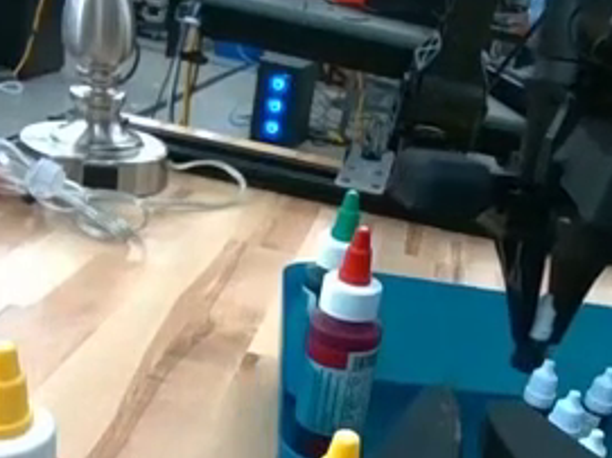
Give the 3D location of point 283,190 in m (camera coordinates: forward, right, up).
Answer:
(0.857, -0.022, 0.042)

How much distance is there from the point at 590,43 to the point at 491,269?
0.44 metres

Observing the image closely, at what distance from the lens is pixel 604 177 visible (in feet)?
1.04

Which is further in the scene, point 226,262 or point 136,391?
point 226,262

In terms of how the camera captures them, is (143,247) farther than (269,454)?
Yes

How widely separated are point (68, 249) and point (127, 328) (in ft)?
0.44

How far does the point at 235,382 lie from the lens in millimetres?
489

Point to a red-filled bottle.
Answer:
(348, 335)

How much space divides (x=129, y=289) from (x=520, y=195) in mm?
329

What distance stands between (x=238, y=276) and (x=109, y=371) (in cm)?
17.2

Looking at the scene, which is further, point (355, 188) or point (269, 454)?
point (355, 188)

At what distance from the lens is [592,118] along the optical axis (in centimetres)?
34.8

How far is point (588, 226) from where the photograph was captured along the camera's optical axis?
352 millimetres

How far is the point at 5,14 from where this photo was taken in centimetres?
438.2

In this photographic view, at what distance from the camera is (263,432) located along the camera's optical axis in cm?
44.2

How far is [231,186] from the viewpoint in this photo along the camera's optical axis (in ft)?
2.75

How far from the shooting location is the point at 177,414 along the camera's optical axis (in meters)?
0.45

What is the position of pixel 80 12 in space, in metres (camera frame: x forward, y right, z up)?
(0.738, -0.206, 0.200)
